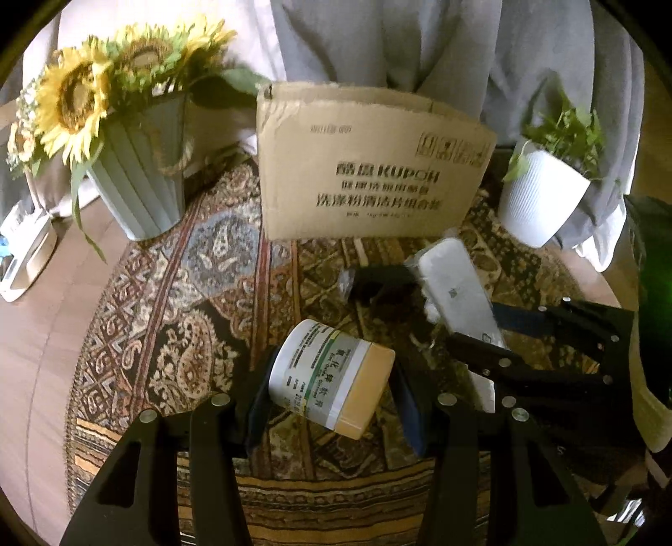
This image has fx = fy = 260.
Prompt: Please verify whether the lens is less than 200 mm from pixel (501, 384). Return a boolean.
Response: True

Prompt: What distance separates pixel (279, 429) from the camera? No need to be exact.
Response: Pixel (279, 429) sits about 15 cm away.

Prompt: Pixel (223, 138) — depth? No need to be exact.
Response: The camera is 33 cm from pixel (223, 138).

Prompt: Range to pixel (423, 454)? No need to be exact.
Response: About 6 cm from the camera.

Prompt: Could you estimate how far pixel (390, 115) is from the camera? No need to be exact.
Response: It's 17 cm away.

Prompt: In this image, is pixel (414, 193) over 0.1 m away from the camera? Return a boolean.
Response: True

